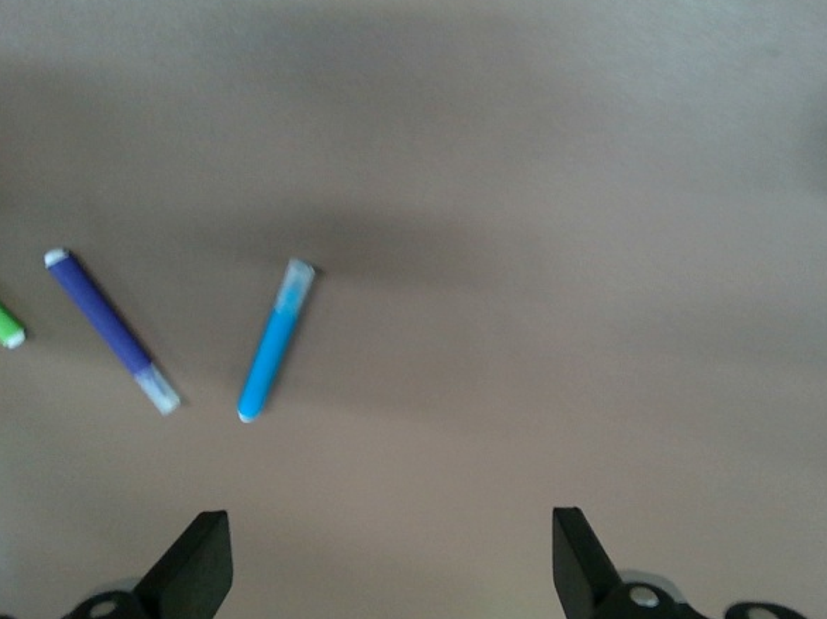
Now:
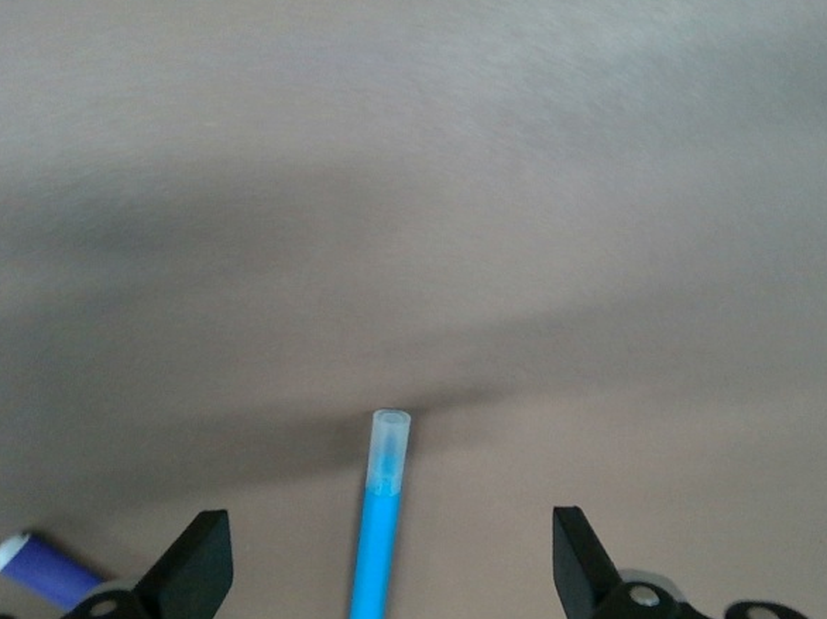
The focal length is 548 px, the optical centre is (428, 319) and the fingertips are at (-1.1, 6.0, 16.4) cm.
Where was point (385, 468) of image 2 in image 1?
[288, 297]
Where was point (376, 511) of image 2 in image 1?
[275, 324]
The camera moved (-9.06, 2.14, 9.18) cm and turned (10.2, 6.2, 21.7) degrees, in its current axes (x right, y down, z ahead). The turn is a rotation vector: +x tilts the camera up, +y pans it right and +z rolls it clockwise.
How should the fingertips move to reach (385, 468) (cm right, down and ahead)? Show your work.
In image 1: (288, 297)
Lens distortion: small
With the camera's turn undone = (288, 297) rotated by (-10.2, -6.2, -21.7) degrees = (242, 462)
Disparity in x = 242 - 385 = -143 px
Pixels from centre = 242 - 428 = -186 px
Depth = (focal length · move right - pixels from centre · move ahead) / disparity = (548 · (-9.06) - (-186) · 9.18) / (-143) = (-4964.88 - (-1707.48)) / (-143) = -3257.4 / (-143) = 22.8 cm
Right of the camera = (x - centre x) · depth / focal length = (385 - 428) · 22.8 / 548 = -1.8 cm
Down from the camera = (y - centre y) · depth / focal length = (468 - 319) · 22.8 / 548 = 6.2 cm
Offset = (right, down, depth) - fingertips = (-1.8, 6.2, 22.8) - (-1.1, 6.0, 16.4) = (-0.7, 0.2, 6.4) cm
Would the fingertips close on that exact spot? no
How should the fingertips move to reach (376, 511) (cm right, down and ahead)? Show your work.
In image 1: (275, 324)
Lens distortion: small
With the camera's turn undone = (275, 324) rotated by (-10.2, -6.2, -21.7) degrees = (238, 495)
Disparity in x = 238 - 376 = -138 px
Pixels from centre = 238 - 428 = -190 px
Depth = (focal length · move right - pixels from centre · move ahead) / disparity = (548 · (-9.06) - (-190) · 9.18) / (-138) = (-4964.88 - (-1744.2)) / (-138) = -3220.68 / (-138) = 23.3 cm
Right of the camera = (x - centre x) · depth / focal length = (376 - 428) · 23.3 / 548 = -2.2 cm
Down from the camera = (y - centre y) · depth / focal length = (511 - 319) · 23.3 / 548 = 8.2 cm
Offset = (right, down, depth) - fingertips = (-2.2, 8.2, 23.3) - (-1.1, 6.0, 16.4) = (-1.1, 2.2, 6.9) cm
Would the fingertips close on that exact spot? no
